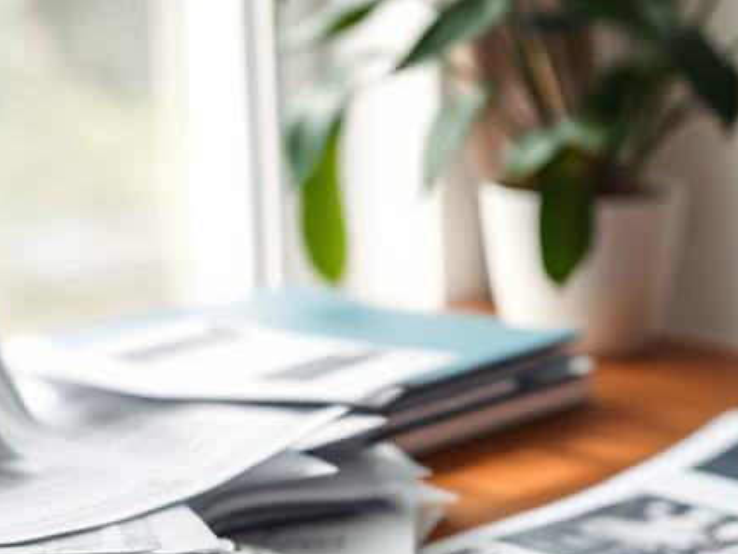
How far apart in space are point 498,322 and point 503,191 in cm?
13

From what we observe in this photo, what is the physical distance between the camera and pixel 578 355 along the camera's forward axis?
1342 mm

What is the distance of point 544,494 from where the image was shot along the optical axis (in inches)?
43.8

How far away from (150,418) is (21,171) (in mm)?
2138

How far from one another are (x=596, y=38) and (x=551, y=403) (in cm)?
49

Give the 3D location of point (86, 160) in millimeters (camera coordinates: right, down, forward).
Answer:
(-496, -203, 3250)

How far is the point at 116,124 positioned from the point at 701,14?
195 centimetres

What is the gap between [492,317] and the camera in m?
1.39

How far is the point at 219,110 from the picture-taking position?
5.21ft

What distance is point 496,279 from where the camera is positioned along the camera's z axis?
1.45 m

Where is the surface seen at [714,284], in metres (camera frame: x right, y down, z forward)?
(0.32, 0.01, 1.63)

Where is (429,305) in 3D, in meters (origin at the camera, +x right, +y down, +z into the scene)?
(0.05, 0.03, 1.59)

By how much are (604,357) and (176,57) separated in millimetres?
544

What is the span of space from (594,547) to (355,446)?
16 cm

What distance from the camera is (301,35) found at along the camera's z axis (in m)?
1.38

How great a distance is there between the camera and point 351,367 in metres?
1.17

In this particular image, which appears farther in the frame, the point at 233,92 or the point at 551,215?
the point at 233,92

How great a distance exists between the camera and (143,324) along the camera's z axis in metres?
1.29

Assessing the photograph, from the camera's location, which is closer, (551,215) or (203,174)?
(551,215)

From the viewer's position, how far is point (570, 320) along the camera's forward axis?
4.67ft
